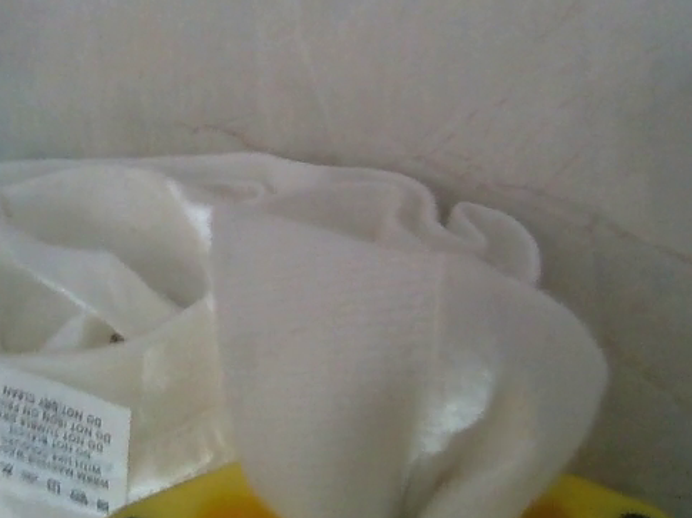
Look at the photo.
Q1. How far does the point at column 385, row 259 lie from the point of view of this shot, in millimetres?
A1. 64 millimetres.

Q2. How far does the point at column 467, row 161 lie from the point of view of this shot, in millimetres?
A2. 85 millimetres.

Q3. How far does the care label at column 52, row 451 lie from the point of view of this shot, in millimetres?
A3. 99 millimetres.

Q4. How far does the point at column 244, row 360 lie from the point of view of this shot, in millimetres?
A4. 67 millimetres.

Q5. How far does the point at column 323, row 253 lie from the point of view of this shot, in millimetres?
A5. 67 millimetres.

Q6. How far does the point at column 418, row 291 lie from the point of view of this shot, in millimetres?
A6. 61 millimetres.

